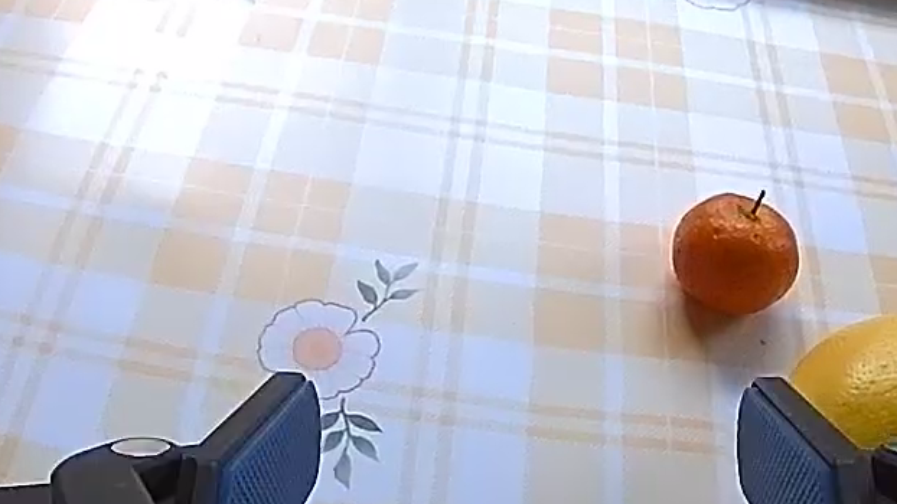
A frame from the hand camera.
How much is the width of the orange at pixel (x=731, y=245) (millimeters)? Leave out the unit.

35

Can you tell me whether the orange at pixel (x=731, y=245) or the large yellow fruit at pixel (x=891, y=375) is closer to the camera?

large yellow fruit

